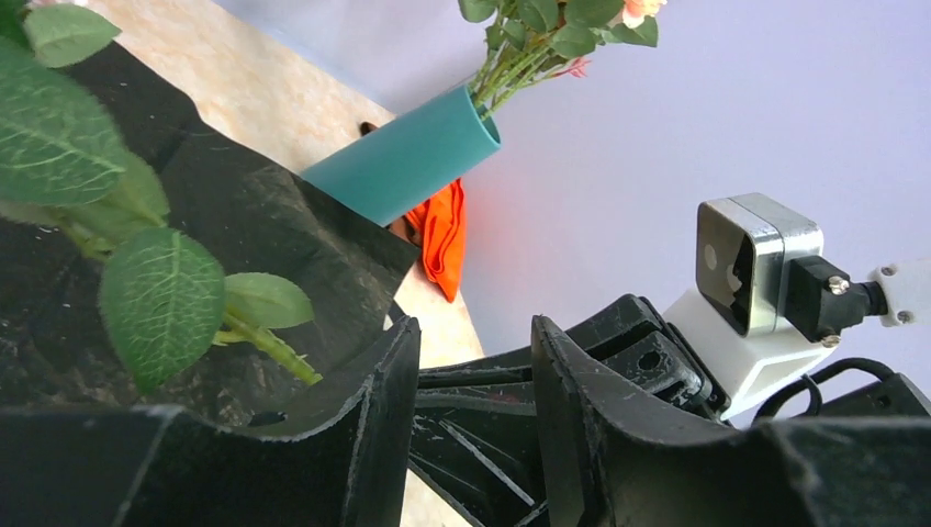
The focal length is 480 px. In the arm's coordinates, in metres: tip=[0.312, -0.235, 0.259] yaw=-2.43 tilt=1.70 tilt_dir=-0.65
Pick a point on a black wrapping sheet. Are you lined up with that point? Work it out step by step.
Black wrapping sheet: at (272, 227)
Going straight down, the gripper lands at: (43, 524)
Error right in the image ≈ 0.010 m
Error up in the image ≈ 0.272 m
Image right, in the arm's axes = (cos(yaw), sin(yaw)) = (cos(-2.43), sin(-2.43)) = (-0.757, -0.653)
Image up, in the arm's axes = (-sin(yaw), cos(yaw)) = (0.653, -0.757)
Move = error right · image right + error up · image up = 0.010 · (-0.757, -0.653) + 0.272 · (0.653, -0.757) = (0.170, -0.212) m
Target = tip + move = (0.312, -0.235) + (0.170, -0.212) = (0.482, -0.447) m
Length of the move = √(0.170² + (-0.212)²) = 0.272 m
Lined up (within 0.02 m)? 0.272 ≥ 0.02, so no
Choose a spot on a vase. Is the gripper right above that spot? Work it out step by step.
Vase: at (395, 167)
Going straight down, the gripper lands at: (43, 524)
Error right in the image ≈ 0.039 m
Error up in the image ≈ 0.322 m
Image right, in the arm's axes = (cos(yaw), sin(yaw)) = (cos(-2.43), sin(-2.43)) = (-0.757, -0.653)
Image up, in the arm's axes = (-sin(yaw), cos(yaw)) = (0.653, -0.757)
Move = error right · image right + error up · image up = 0.039 · (-0.757, -0.653) + 0.322 · (0.653, -0.757) = (0.181, -0.269) m
Target = tip + move = (0.312, -0.235) + (0.181, -0.269) = (0.493, -0.504) m
Length of the move = √(0.181² + (-0.269)²) = 0.324 m
Lined up (within 0.02 m)? 0.324 ≥ 0.02, so no
